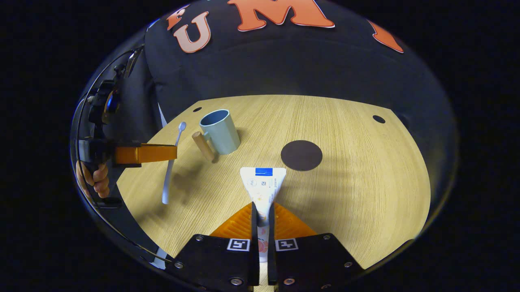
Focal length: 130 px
**Do you think the cup or the toothpaste is closer to the camera? Tell me briefly.**
That's the toothpaste.

**Could you tell me how far apart the cup seen at x=217, y=126 and the toothpaste seen at x=262, y=179 really are? Round it. Tell me briefly.**
Close to 6 inches.

**How broad is the dark round coaster seen at x=302, y=155? Round it. Tell me briefly.**
Roughly 3 inches.

